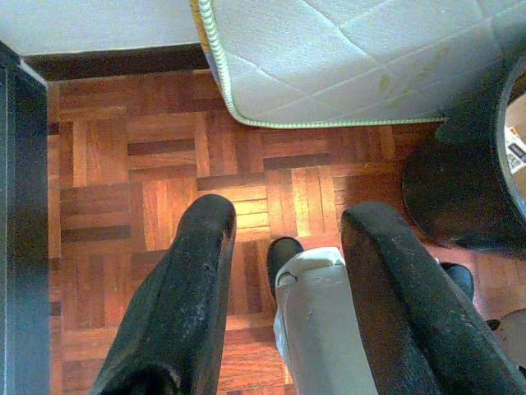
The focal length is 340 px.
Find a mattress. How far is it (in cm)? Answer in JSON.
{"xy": [297, 63], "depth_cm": 37.5}
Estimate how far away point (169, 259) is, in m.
0.07
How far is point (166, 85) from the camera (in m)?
0.64
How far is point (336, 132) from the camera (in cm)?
63.1
